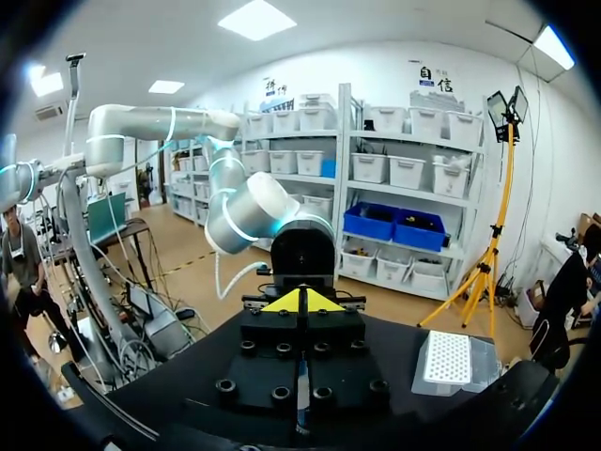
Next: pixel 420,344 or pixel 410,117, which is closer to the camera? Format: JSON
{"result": "pixel 420,344"}
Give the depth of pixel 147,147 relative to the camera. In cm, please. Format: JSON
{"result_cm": 437}
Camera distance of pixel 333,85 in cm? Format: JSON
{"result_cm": 188}
